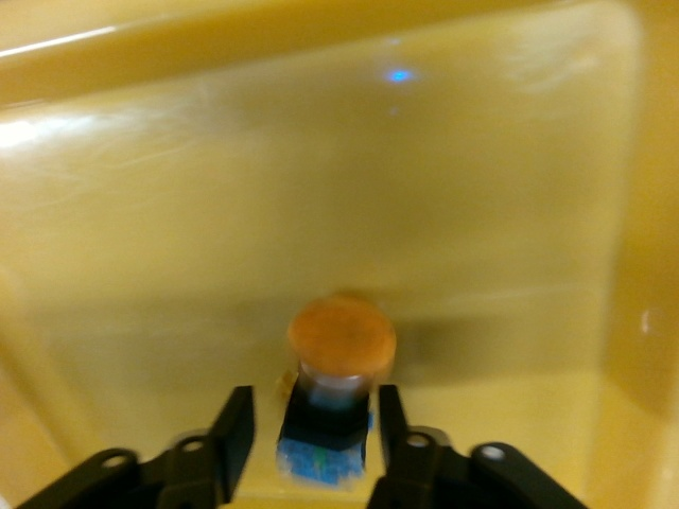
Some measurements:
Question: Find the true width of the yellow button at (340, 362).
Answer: 4.0 cm.

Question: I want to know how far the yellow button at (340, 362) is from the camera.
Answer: 14.1 cm.

